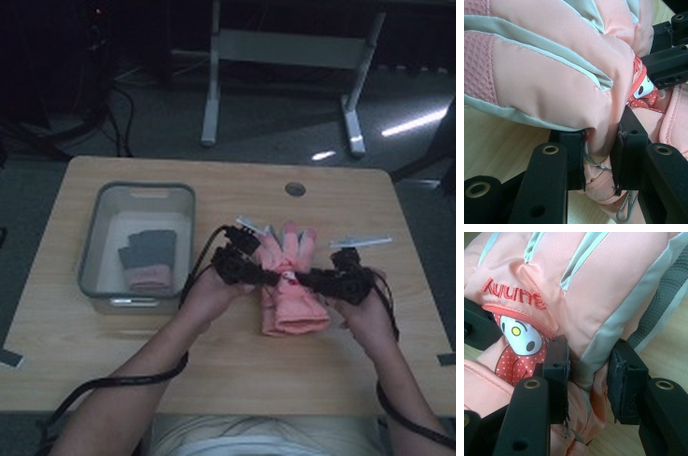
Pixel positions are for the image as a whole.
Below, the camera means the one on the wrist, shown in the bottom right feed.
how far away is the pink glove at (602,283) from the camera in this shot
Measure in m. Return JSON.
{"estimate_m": 0.078}
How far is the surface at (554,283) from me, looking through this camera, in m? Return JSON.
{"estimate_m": 0.087}
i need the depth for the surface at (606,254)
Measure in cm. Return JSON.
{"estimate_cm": 7.7}
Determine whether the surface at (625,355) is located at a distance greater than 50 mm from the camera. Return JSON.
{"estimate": true}
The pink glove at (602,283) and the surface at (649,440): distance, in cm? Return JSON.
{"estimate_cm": 5.7}
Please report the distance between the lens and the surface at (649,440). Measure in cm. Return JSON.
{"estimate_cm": 6.7}
